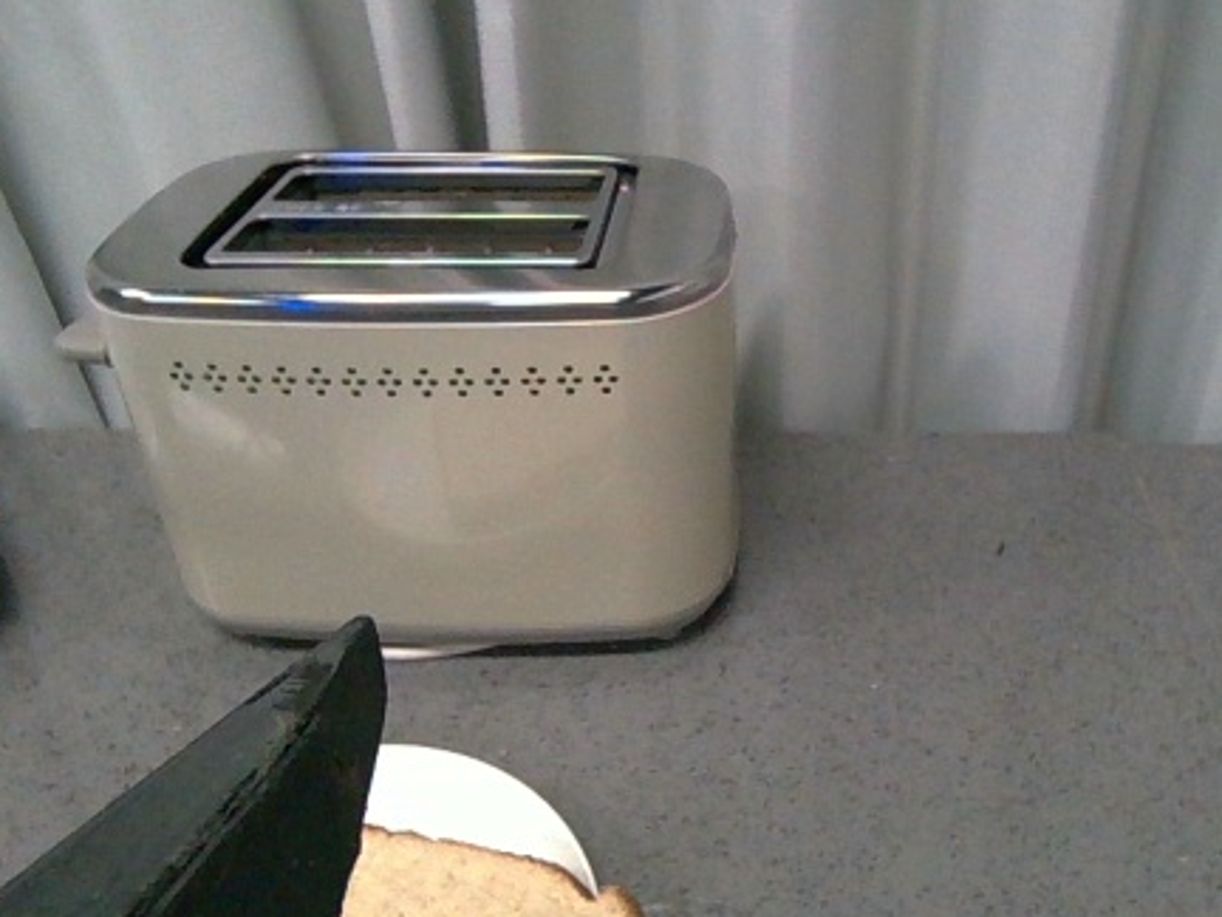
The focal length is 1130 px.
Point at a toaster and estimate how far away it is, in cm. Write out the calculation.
Position in the image: (431, 383)
Edges: (125, 400), (734, 400)
Size in pixels = 734 - 125 = 609 px
Actual size ≈ 23.7 cm
Distance from the camera = focal length * actual size / size in pixels = 1130 * 23.7 / 609 = 44.0 cm
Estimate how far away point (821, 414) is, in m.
0.682
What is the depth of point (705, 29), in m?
0.589
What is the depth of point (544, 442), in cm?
43.0
